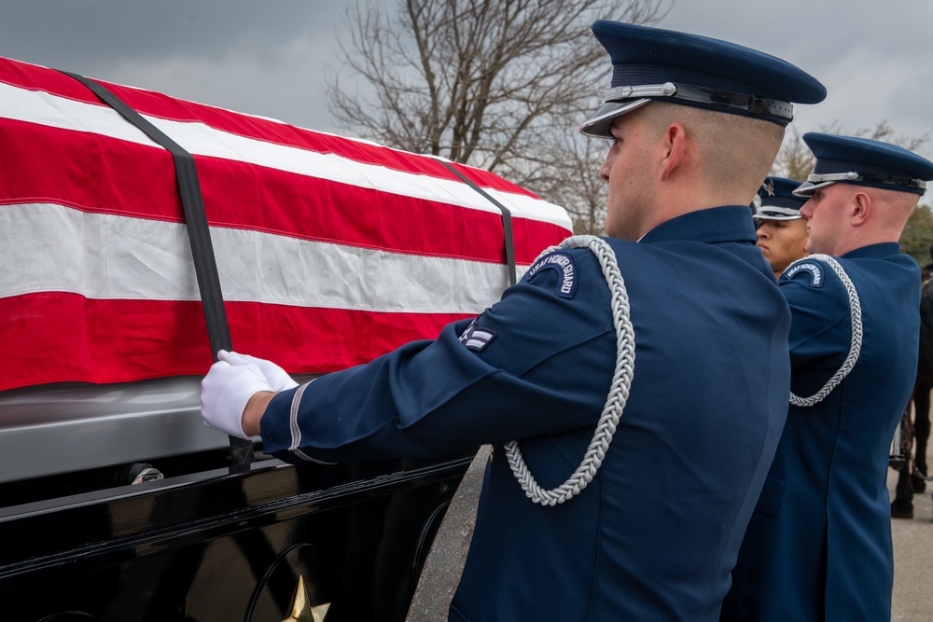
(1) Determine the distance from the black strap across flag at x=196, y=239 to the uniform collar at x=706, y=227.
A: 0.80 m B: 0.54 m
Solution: A: 0.80 m
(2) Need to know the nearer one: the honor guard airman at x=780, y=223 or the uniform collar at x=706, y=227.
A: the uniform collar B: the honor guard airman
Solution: A: the uniform collar
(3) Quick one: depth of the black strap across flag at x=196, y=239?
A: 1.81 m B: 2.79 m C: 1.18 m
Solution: A: 1.81 m
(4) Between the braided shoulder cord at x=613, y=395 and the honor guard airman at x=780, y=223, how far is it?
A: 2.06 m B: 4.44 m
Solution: A: 2.06 m
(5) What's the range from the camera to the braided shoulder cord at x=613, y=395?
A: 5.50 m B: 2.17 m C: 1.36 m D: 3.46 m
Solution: C: 1.36 m
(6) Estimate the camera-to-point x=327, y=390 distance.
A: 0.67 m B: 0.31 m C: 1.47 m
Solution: C: 1.47 m
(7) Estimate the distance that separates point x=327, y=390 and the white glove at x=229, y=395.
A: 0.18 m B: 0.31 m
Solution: A: 0.18 m
